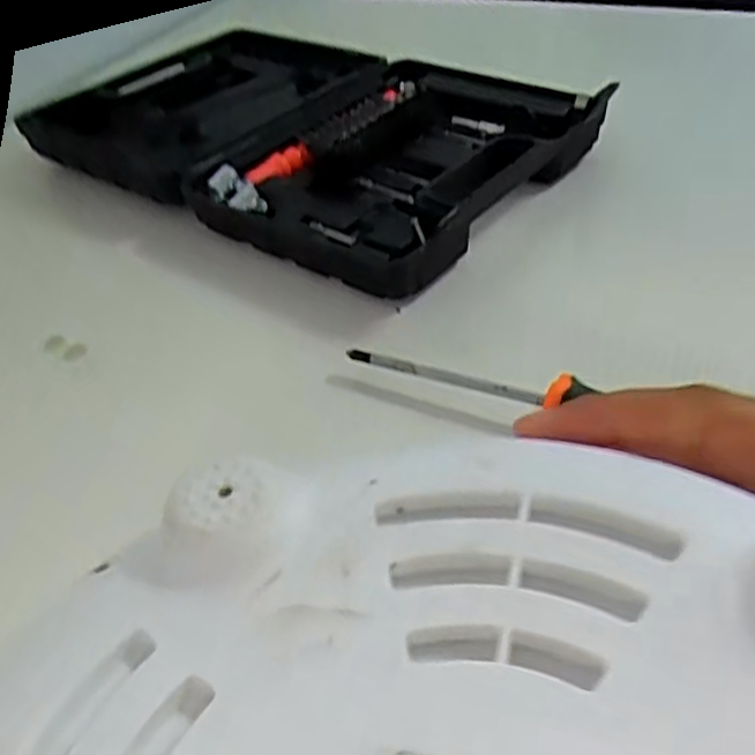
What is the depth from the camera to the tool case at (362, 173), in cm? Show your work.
Edge pixels: (36, 110), (554, 181)
Actual size across the line of sight ≈ 34.1 cm
Size in the image = sqrt((554 - 36)^2 + (181 - 110)^2) = 523 px
Focal length ≈ 780 px
Distance from the camera = focal length * actual size / size in the image = 780 * 34.1 / 523 = 50.9 cm
